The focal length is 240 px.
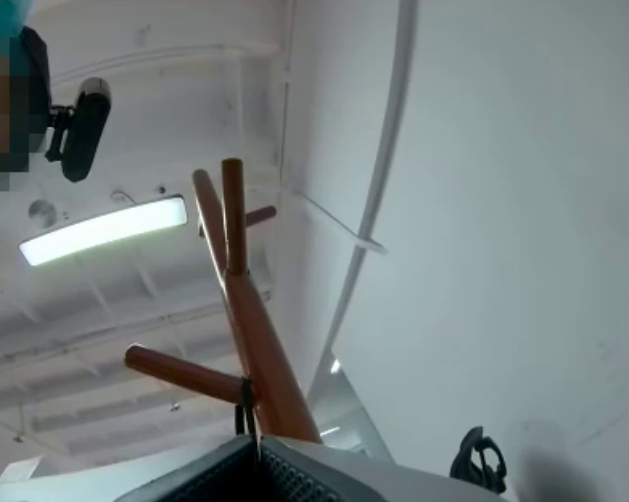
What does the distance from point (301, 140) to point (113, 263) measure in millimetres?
1944

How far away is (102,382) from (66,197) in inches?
115.07

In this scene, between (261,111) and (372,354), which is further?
(261,111)

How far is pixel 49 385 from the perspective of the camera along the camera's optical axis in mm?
1953

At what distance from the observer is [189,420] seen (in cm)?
398.9

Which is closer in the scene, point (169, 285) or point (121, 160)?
point (121, 160)

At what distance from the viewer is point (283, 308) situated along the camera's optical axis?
8.338 ft

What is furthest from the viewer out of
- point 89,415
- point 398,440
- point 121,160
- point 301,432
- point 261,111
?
point 89,415

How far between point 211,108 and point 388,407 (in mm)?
2313

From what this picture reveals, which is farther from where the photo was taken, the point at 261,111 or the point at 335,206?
the point at 261,111

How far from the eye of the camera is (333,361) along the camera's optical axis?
206.6 cm

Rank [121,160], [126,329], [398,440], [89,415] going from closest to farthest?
1. [398,440]
2. [121,160]
3. [126,329]
4. [89,415]

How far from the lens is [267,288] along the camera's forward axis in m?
2.77

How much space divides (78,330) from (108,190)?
5.311ft

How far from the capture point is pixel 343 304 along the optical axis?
61.78 inches

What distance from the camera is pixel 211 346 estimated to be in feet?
10.14

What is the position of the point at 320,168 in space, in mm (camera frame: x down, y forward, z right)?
(-497, 1497, 45)

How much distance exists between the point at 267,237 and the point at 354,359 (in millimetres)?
1450

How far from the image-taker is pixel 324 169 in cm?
147.4

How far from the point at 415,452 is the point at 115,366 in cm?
378.6

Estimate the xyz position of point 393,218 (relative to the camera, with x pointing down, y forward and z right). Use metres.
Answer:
(-0.154, 1.129, 0.354)

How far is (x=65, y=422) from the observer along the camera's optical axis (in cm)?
235.4

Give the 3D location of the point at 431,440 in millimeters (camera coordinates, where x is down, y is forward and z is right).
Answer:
(879, 942, 633)
